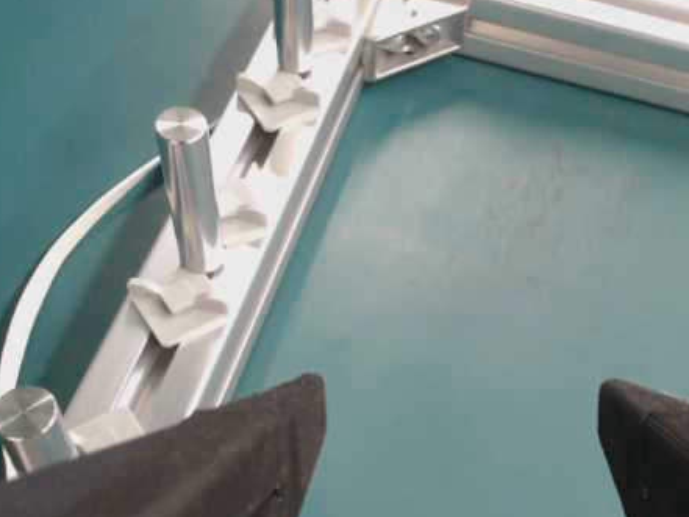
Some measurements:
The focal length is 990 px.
gripper aperture needed for the silver bar near x=182, y=128? Use centimeters. -> Around 1.2 cm.
If I'm looking through this camera, how far away is the silver bar near x=182, y=128? Use centimeters. -> Around 23.0 cm.
